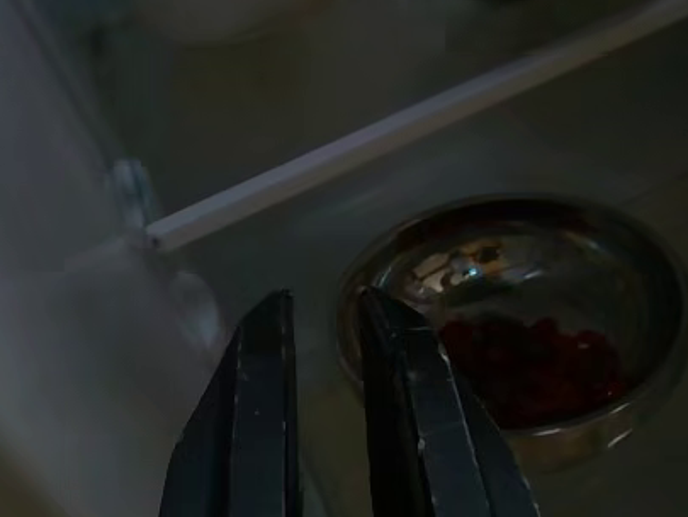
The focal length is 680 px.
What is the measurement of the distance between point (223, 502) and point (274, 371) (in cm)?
1.8

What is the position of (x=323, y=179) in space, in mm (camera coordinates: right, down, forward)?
(-8, -30, 259)

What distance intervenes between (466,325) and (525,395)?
0.064 meters

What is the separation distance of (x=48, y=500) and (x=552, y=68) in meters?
0.240

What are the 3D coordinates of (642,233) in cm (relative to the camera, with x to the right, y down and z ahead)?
(16.9, -1.4, 40.2)

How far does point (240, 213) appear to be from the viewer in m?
0.254

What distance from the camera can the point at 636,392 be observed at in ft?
1.118

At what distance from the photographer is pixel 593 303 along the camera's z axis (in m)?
0.417

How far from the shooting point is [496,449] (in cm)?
7.4

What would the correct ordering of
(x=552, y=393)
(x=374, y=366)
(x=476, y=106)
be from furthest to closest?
(x=552, y=393)
(x=476, y=106)
(x=374, y=366)

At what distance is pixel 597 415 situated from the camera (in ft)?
1.100

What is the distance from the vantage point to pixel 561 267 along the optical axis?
1.441ft

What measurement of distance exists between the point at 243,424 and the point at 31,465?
31 mm

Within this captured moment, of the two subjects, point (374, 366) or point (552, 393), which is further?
point (552, 393)

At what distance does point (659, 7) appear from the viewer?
0.272m

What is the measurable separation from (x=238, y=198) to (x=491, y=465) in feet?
0.631

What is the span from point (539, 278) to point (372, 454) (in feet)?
1.236

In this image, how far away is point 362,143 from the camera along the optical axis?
25.7 centimetres

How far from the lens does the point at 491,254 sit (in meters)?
0.463

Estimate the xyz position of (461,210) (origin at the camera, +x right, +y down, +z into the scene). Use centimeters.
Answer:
(7.9, -3.3, 47.1)

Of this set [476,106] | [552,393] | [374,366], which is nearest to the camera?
[374,366]
